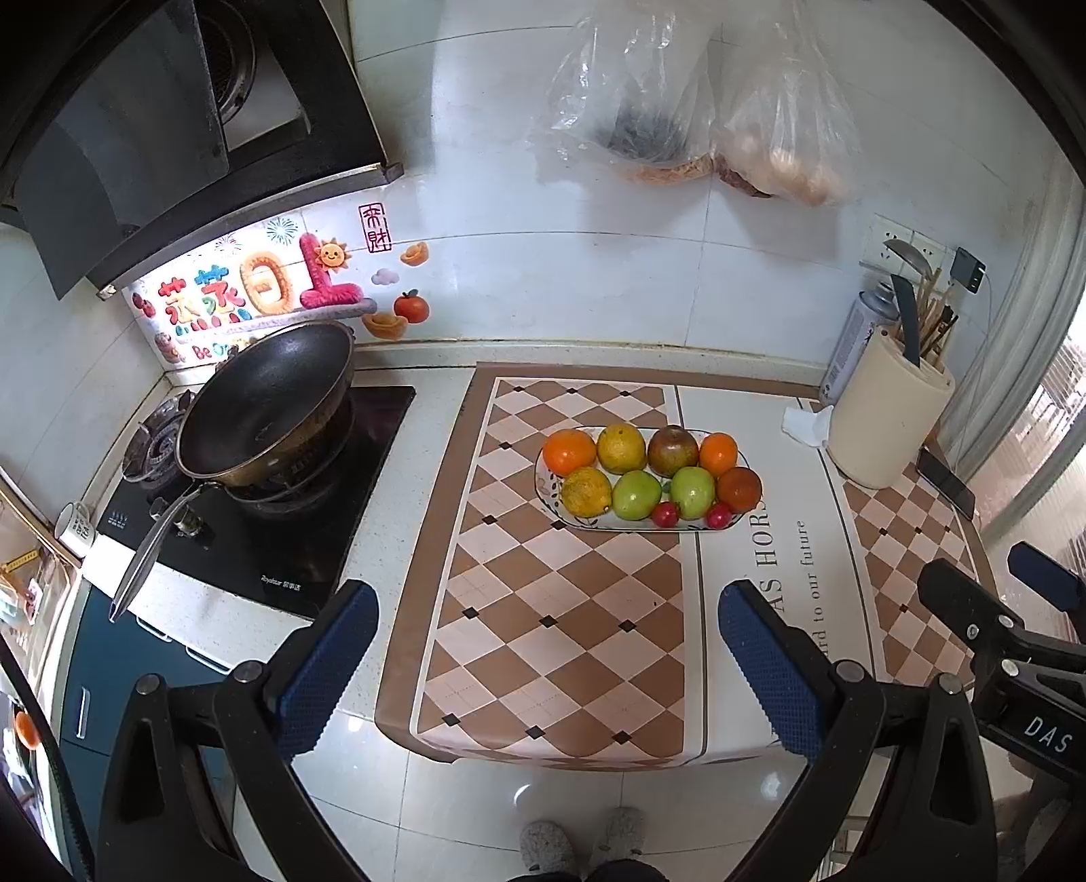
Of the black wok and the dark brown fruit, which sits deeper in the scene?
The black wok
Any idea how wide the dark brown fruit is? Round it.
0.06 m
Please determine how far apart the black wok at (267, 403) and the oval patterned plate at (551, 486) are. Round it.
0.47 m
